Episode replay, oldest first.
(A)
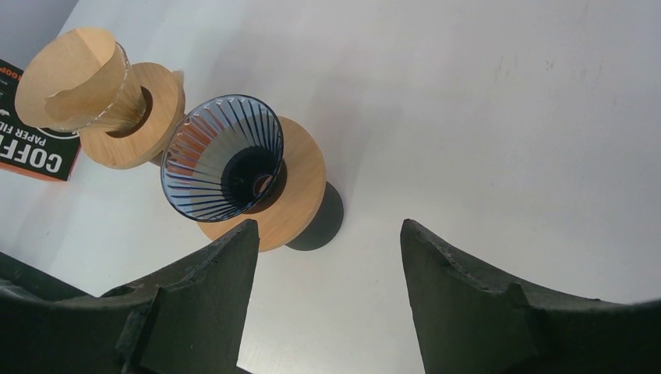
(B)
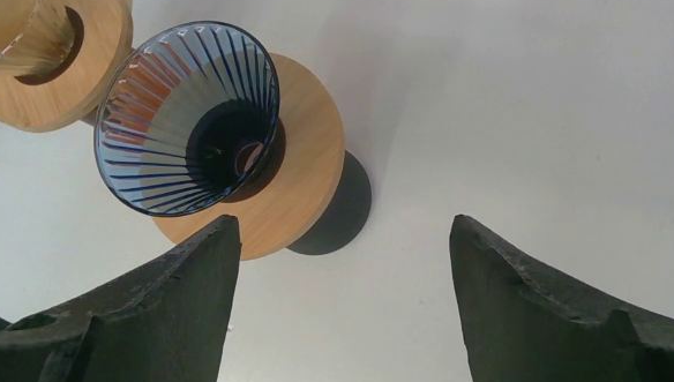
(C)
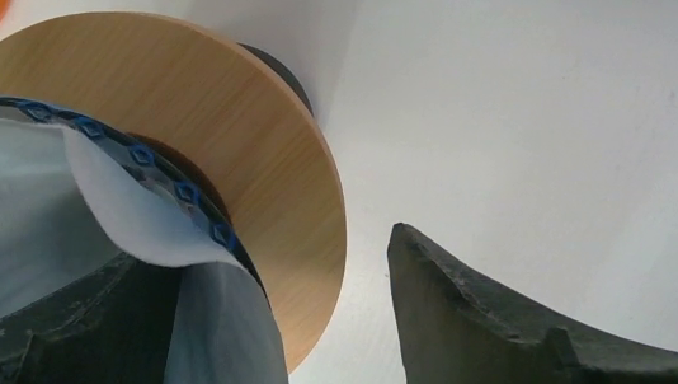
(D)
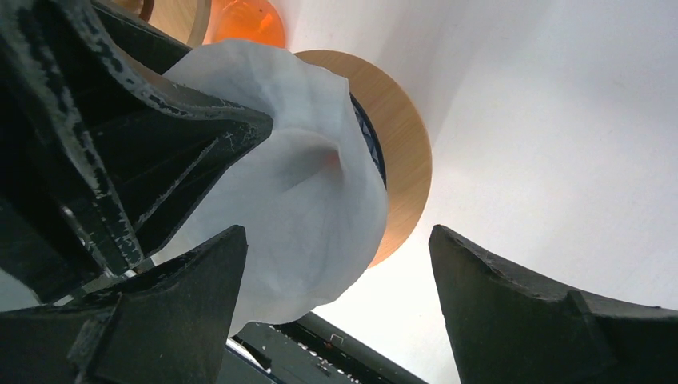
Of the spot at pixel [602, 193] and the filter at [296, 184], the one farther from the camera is the spot at pixel [602, 193].
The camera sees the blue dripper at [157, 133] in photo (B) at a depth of 26.6 cm.
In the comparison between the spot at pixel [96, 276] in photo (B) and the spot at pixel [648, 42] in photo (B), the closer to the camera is the spot at pixel [648, 42] in photo (B).
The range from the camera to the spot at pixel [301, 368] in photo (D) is 37.5 cm.
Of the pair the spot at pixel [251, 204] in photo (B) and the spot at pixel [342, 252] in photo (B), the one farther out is the spot at pixel [342, 252] in photo (B).
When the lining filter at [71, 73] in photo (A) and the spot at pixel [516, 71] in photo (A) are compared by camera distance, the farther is the spot at pixel [516, 71] in photo (A).
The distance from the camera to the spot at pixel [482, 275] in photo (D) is 9.4 cm.
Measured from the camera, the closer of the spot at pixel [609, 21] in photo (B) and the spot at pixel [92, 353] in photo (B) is the spot at pixel [92, 353] in photo (B).
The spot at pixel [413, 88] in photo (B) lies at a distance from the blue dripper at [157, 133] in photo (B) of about 22.1 cm.
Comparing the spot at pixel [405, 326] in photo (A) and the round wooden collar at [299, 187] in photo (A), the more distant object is the spot at pixel [405, 326] in photo (A).
